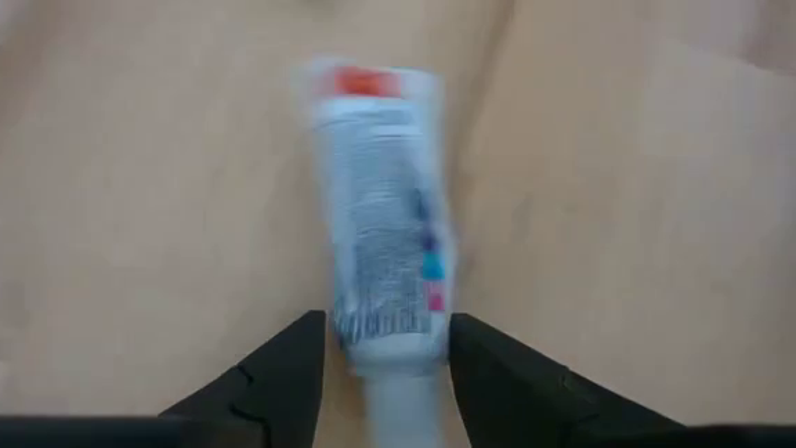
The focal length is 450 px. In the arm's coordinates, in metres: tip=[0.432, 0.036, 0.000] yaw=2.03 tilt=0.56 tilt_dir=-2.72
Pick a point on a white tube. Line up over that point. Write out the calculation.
White tube: at (382, 263)
Going straight down, the gripper lands at: (397, 327)
Gap right in the image ~ -0.004 m
Gap up in the image ~ 0.014 m
Image right, in the arm's axes = (cos(yaw), sin(yaw)) = (cos(2.03), sin(2.03)) = (-0.443, 0.896)
Image up, in the arm's axes = (-sin(yaw), cos(yaw)) = (-0.896, -0.443)
Move = gap right * image right + gap up * image up = -0.004 * (-0.443, 0.896) + 0.014 * (-0.896, -0.443) = (-0.011, -0.010) m
Goal = tip + move = (0.432, 0.036) + (-0.011, -0.010) = (0.421, 0.026) m
Length of the move = sqrt((-0.011)**2 + (-0.010)**2) = 0.015 m
Lined up before moving (within 0.02 m)? 0.015 < 0.02, so yes
